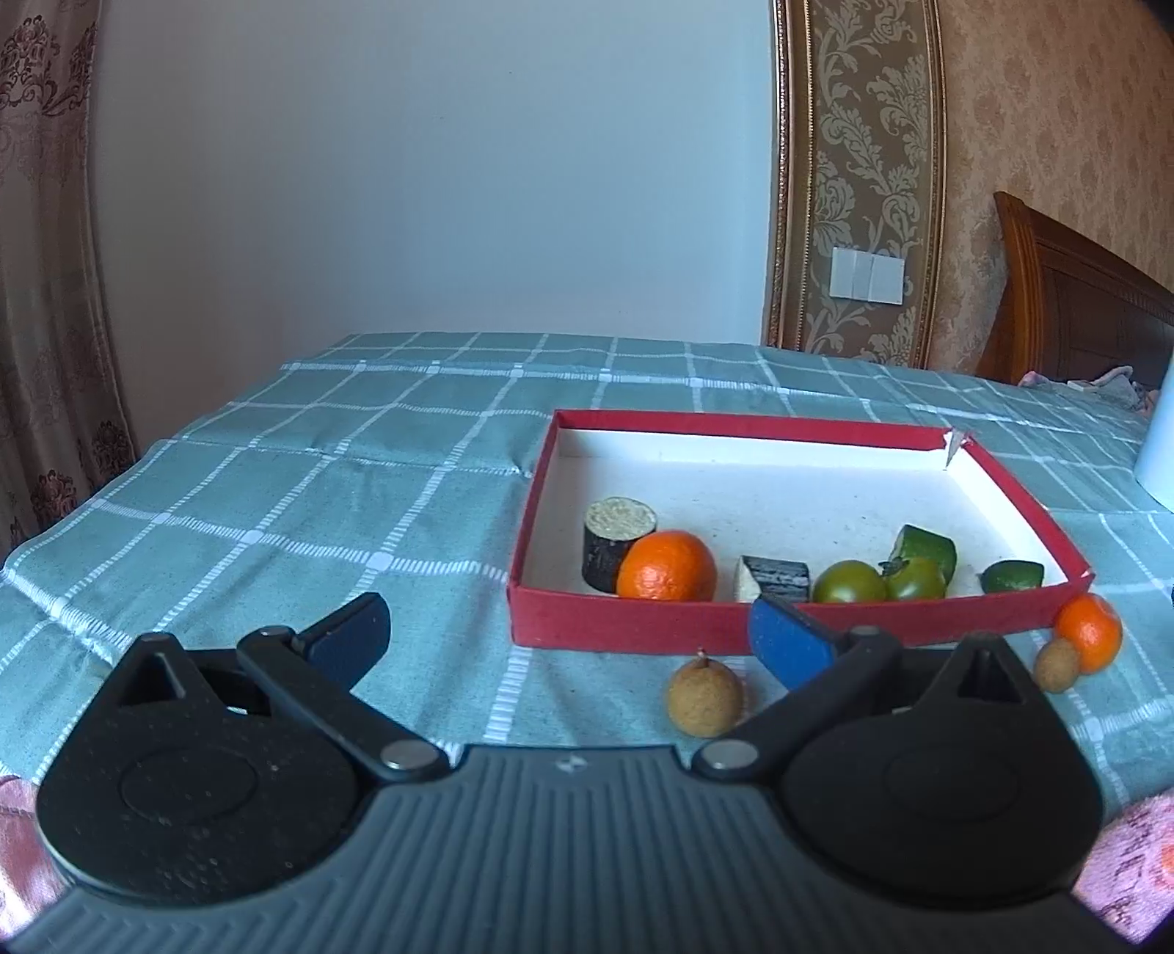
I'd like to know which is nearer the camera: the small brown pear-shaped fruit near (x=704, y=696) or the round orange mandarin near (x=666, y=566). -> The small brown pear-shaped fruit.
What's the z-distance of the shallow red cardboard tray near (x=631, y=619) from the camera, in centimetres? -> Roughly 20.0 cm.
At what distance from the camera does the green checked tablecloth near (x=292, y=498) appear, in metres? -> Roughly 0.318 m.
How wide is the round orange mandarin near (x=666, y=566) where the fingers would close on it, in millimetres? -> Roughly 38 mm.
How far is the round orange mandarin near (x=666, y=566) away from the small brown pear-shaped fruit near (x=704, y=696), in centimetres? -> Roughly 5.3 cm.
